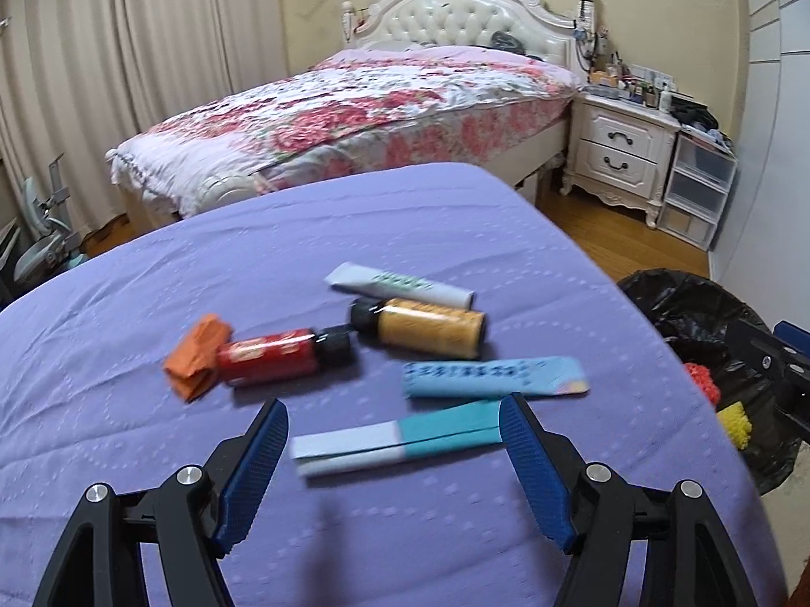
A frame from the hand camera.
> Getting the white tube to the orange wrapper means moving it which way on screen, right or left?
left
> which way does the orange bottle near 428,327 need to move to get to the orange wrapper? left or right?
left
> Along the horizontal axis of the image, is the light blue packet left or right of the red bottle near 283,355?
right
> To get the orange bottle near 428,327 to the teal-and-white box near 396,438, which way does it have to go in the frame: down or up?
down
